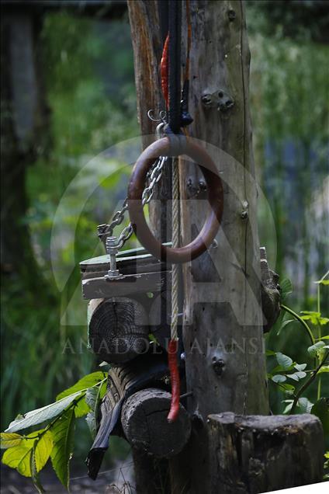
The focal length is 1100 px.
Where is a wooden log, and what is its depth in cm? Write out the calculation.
Location: (263, 452)
Endpoints: (210, 455), (322, 449)
Apparent span = sqrt((322 - 210)^2 + (455 - 449)^2) = 112 px
Actual span ≈ 19.6 cm
Distance from the camera = focal length * actual span / apparent span = 1100 * 19.6 / 112 = 192.5 cm
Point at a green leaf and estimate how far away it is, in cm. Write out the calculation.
Location: (63, 446)
Endpoints: (63, 485), (65, 412)
Apparent span = sqrt((65 - 63)^2 + (485 - 412)^2) = 73 px
Actual span ≈ 15.4 cm
Distance from the camera = focal length * actual span / apparent span = 1100 * 15.4 / 73 = 232.1 cm
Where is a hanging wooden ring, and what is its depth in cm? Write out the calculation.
Location: (212, 198)
Endpoints: (173, 136), (178, 262)
Apparent span = sqrt((178 - 173)^2 + (262 - 136)^2) = 126 px
Actual span ≈ 22.3 cm
Distance from the camera = focal length * actual span / apparent span = 1100 * 22.3 / 126 = 194.7 cm
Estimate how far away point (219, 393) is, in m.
2.089
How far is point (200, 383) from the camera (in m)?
2.109
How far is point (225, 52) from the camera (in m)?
2.007
